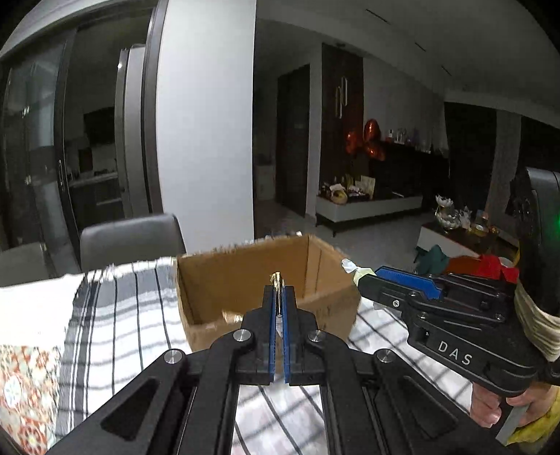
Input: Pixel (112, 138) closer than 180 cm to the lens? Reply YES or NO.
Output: NO.
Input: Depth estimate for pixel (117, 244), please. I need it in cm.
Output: 55.6
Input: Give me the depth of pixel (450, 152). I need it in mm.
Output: 3292
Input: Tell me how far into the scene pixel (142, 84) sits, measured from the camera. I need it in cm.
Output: 94.3
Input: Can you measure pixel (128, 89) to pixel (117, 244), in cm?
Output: 116.0
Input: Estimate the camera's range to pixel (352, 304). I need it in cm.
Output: 27.9
